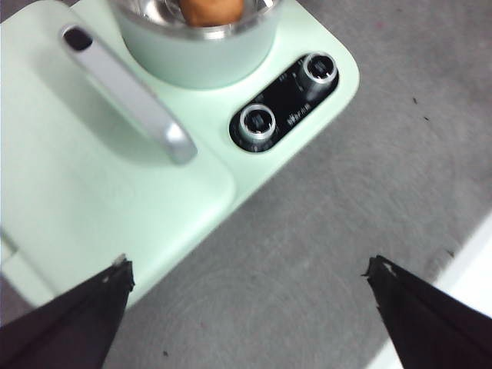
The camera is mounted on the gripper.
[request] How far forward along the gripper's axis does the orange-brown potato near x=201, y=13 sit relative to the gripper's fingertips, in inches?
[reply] 8.5 inches.
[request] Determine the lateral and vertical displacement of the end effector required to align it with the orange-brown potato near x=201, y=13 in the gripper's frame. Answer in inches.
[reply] Left: 1.7 inches / up: 4.0 inches.
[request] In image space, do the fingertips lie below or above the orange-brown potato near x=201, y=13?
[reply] Below.
